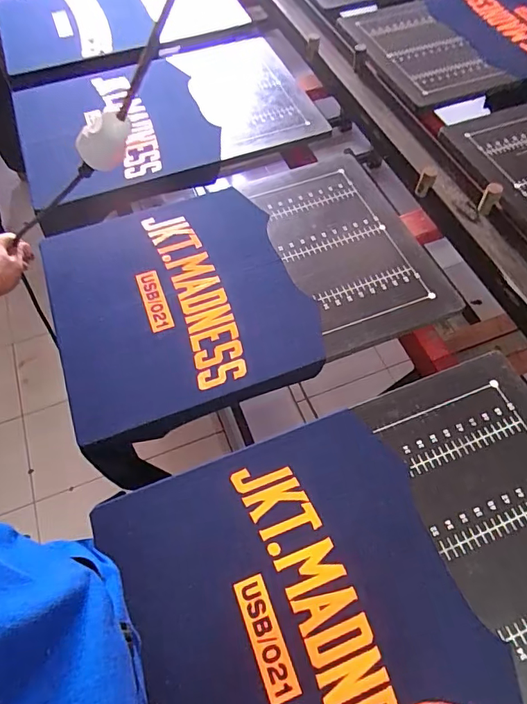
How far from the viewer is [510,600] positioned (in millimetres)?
510

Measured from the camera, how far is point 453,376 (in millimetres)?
653

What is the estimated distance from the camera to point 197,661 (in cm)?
49.2

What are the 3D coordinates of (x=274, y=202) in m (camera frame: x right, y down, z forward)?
(0.020, -0.281, 0.863)

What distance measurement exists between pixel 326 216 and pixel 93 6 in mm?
1017

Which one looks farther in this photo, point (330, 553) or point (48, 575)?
point (330, 553)

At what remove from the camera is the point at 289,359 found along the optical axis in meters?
0.67

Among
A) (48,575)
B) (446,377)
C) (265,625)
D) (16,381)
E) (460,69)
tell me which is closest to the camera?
(48,575)

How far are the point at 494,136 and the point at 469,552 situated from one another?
2.761ft

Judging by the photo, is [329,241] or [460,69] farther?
[460,69]

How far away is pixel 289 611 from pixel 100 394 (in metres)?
0.37

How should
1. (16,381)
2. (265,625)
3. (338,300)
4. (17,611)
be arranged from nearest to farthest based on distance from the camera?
1. (17,611)
2. (265,625)
3. (338,300)
4. (16,381)

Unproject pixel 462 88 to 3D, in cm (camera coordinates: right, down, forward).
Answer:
(45.8, -60.4, 105.0)

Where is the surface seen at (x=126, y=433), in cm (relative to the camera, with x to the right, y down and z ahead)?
(-18.6, 11.1, 62.9)

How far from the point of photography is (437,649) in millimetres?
489

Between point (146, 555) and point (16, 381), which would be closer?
point (146, 555)

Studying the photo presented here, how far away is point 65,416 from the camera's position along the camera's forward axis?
5.455 ft

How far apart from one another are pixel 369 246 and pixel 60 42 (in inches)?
50.15

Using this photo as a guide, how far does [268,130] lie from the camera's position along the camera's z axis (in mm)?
963

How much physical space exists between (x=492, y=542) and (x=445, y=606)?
9.5 centimetres

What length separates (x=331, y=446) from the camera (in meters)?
0.60

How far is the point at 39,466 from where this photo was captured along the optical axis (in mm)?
1576

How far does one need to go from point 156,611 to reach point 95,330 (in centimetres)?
39.6
